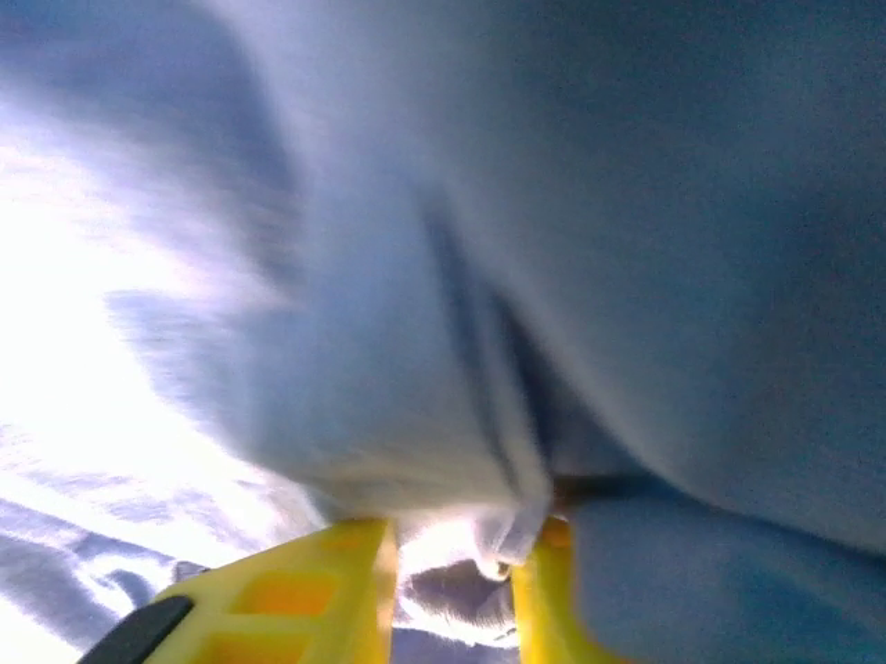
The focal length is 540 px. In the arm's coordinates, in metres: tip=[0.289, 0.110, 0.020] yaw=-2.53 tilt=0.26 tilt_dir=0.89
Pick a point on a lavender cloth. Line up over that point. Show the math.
Lavender cloth: at (450, 554)
Spot straight below the gripper: (453, 538)
Gap right in the picture ≈ 0.000 m
Gap up in the picture ≈ -0.001 m
Picture right, in the arm's axes = (cos(yaw), sin(yaw)) = (cos(-2.53), sin(-2.53)) = (-0.819, -0.574)
Picture up, in the arm's axes = (-sin(yaw), cos(yaw)) = (0.574, -0.819)
Move = gap right × picture right + gap up × picture up = 0.000 × (-0.819, -0.574) + (-0.001) × (0.574, -0.819) = (-0.001, 0.001) m
Target = tip + move = (0.289, 0.110) + (-0.001, 0.001) = (0.288, 0.111) m
Distance to move = √((-0.001)² + 0.001²) = 0.001 m
Lined up to begin with (within 0.02 m)? 0.001 < 0.02, so yes
